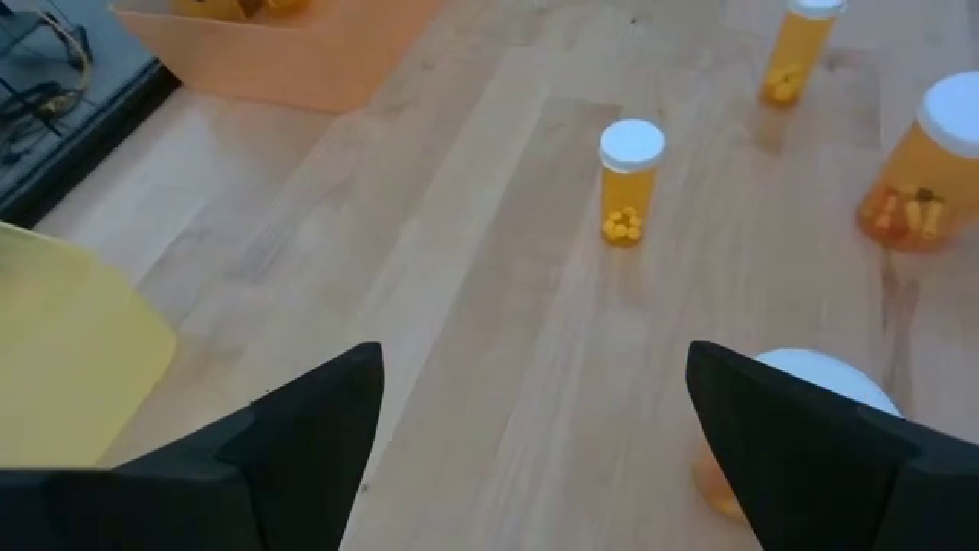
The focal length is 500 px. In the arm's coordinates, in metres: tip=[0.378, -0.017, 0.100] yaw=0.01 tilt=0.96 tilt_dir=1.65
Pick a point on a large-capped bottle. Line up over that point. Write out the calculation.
Large-capped bottle: at (832, 374)
Going straight down, the gripper lands at: (549, 482)
Gap right in the picture ≈ 0.083 m
Gap up in the picture ≈ 0.011 m
Picture right, in the arm's axes = (cos(yaw), sin(yaw)) = (cos(0.01), sin(0.01)) = (1.000, 0.010)
Picture up, in the arm's axes = (-sin(yaw), cos(yaw)) = (-0.010, 1.000)
Move = gap right · picture right + gap up · picture up = 0.083 · (1.000, 0.010) + 0.011 · (-0.010, 1.000) = (0.083, 0.012) m
New position = tip + move = (0.378, -0.017) + (0.083, 0.012) = (0.461, -0.005) m
Length of the move = √(0.083² + 0.012²) = 0.084 m
Lined up before the move (within 0.02 m)? 0.084 ≥ 0.02, so no
